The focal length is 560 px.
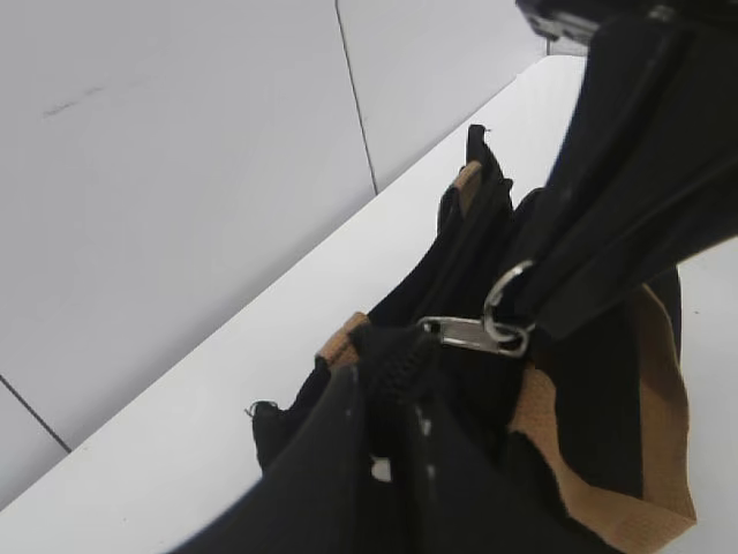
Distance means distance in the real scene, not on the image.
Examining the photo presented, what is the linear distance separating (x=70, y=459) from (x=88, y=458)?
14 mm

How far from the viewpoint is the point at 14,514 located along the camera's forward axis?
371mm

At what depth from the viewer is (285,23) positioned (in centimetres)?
48.1

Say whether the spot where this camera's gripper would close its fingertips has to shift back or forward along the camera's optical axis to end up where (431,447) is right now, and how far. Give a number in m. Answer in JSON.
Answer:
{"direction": "back", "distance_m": 0.035}

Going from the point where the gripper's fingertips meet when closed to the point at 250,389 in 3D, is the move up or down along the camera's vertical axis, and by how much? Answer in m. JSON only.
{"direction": "down", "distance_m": 0.063}

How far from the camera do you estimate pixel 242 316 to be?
484 millimetres

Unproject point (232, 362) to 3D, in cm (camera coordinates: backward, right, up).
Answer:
(-44.5, -11.0, -8.0)

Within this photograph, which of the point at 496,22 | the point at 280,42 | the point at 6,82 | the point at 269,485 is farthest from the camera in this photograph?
the point at 496,22

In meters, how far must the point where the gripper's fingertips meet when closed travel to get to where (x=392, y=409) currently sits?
0.024

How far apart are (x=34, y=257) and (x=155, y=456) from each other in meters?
0.159

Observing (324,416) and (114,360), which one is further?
(114,360)

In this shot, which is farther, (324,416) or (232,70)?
(232,70)

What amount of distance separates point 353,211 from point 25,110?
0.328 metres

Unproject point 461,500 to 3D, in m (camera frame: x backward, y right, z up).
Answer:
(-0.072, 0.011, -0.030)

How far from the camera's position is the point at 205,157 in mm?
463

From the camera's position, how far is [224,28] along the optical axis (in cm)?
44.0

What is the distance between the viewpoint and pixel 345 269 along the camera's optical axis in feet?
1.693

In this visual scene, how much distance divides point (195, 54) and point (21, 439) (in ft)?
1.022

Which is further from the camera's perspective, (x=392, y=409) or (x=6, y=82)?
(x=6, y=82)

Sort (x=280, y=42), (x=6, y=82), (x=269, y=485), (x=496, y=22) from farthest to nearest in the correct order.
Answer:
(x=496, y=22), (x=280, y=42), (x=6, y=82), (x=269, y=485)

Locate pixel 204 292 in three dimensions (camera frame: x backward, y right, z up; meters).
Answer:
(-0.504, -0.150, -0.028)

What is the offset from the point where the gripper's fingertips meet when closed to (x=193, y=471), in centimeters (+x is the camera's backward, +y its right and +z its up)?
(-25.6, -12.1, -10.6)

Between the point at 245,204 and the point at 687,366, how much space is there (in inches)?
14.51

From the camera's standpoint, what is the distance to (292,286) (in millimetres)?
509

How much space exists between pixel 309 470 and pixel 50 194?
1.240 ft

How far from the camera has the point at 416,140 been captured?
66.6 cm

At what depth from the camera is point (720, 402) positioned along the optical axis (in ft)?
1.177
